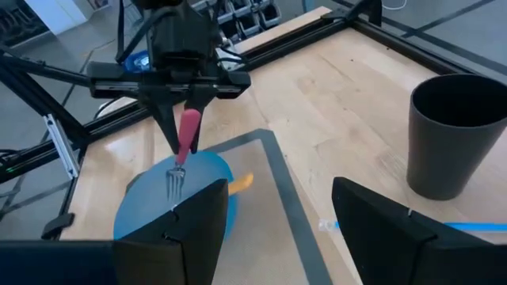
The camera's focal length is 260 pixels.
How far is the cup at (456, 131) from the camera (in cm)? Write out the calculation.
Physical size ≈ 13.5 cm
Opposite edges: (454, 196), (459, 74)
Size in the image = √((459 − 454)² + (196 − 74)²) = 122 px
Distance = focal length × physical size ÷ size in the image = 260 × 13.5 ÷ 122 = 28.8 cm
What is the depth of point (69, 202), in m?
0.509
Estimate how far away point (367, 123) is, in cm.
41.2
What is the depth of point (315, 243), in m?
0.309
